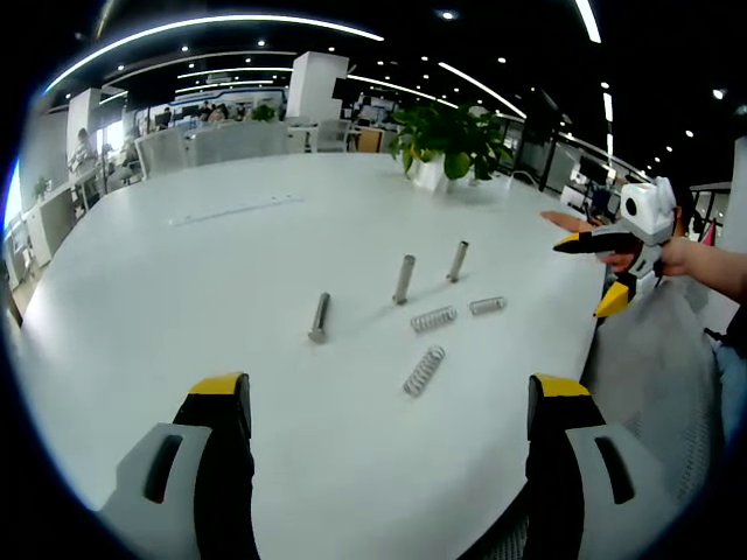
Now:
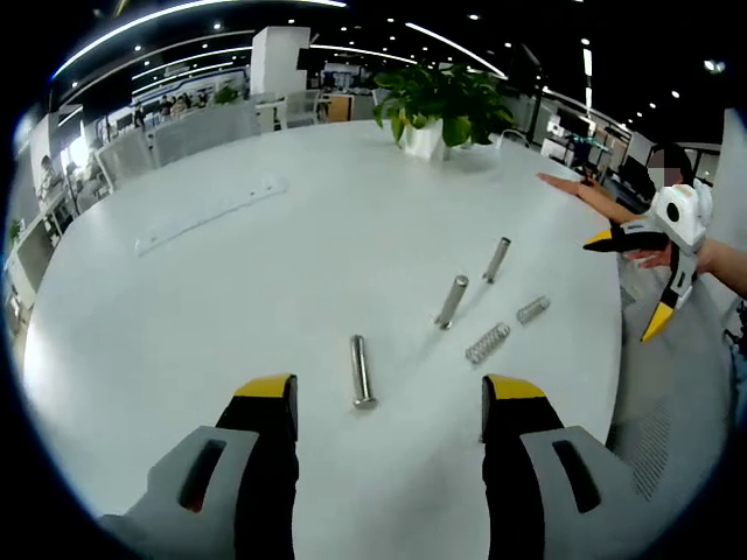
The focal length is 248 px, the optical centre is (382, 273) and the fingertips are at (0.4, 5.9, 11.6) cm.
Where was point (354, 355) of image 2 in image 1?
[320, 304]
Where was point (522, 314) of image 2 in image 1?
[474, 306]
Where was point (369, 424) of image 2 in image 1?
[318, 352]
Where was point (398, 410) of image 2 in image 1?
[344, 348]
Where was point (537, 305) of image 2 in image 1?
[493, 302]
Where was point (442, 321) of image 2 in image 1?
[398, 298]
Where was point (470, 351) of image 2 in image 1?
[414, 321]
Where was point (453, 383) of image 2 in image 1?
[395, 341]
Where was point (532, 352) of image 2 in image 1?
[479, 339]
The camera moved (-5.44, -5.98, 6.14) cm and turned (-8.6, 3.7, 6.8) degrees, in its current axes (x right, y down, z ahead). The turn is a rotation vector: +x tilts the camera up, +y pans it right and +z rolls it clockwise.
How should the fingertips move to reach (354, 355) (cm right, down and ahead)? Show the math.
Match in image 1: (320, 304)
Lens distortion: small
Corrected for the turn = (320, 304) rotated by (8.6, -3.7, -6.8) degrees = (305, 275)
Disparity in y = 275 - 355 = -80 px
Pixels from centre = 275 - 273 = 2 px
Depth = (focal length * move down - pixels from centre * move ahead) / disparity = (248 * (-5.98) - 2 * 6.14) / (-80) = (-1483.04 - 12.28) / (-80) = -1495.32 / (-80) = 18.7 cm
Right of the camera ≈ -2.2 cm
Down from the camera ≈ 6.5 cm
Offset = (right, down, depth) - fingertips = (-2.2, 6.5, 18.7) - (0.4, 5.9, 11.6) = (-2.6, 0.6, 7.1) cm
If I closed now, would that point be between the fingertips? no
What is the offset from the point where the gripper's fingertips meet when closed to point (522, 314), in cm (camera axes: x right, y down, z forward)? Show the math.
Match in image 1: (474, 306)
Lens distortion: too large to triangulate
Estimated depth ≈ 23.0 cm
Right of the camera ≈ 14.8 cm
Down from the camera ≈ 4.4 cm
Offset = (right, down, depth) - fingertips = (14.8, 4.4, 23.0) - (0.4, 5.9, 11.6) = (14.4, -1.5, 11.4) cm
If I closed now, would that point be between the fingertips? no
